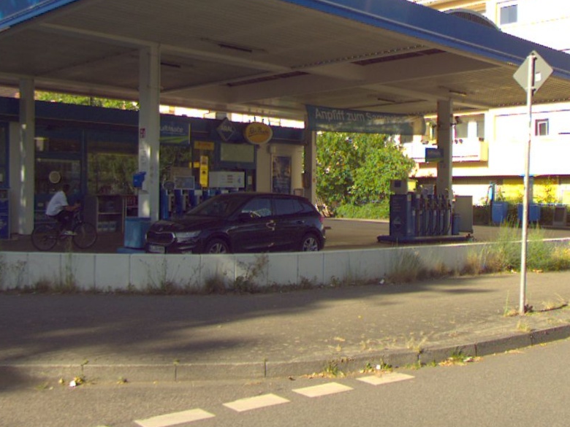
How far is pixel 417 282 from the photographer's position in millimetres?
11618

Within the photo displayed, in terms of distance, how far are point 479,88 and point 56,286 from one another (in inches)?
655

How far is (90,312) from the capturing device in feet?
27.7

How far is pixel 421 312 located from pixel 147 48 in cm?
969

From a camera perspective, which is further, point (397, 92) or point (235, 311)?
point (397, 92)

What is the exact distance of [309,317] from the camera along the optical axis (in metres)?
8.43

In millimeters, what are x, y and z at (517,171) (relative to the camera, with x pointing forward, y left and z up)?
(40145, -12717, 2239)

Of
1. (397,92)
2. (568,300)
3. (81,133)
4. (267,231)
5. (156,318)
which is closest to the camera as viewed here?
(156,318)

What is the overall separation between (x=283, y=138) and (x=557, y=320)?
2044cm

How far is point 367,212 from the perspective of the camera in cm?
4167

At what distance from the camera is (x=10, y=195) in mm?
20834

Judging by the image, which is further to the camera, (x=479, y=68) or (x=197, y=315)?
(x=479, y=68)

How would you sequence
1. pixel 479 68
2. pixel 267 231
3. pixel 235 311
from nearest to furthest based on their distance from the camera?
pixel 235 311 < pixel 267 231 < pixel 479 68

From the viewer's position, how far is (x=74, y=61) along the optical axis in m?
18.7

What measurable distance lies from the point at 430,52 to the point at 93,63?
8.98 m

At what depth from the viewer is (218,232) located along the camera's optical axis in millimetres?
13852

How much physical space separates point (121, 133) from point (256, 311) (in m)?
15.9

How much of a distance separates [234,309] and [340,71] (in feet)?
41.5

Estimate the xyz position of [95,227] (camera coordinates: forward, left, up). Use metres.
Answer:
(21.91, 5.78, -0.41)

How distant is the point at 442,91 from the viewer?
23773 millimetres

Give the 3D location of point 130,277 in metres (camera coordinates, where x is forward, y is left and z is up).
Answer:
(10.43, 2.24, -0.88)

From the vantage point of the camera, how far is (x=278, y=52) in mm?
17273
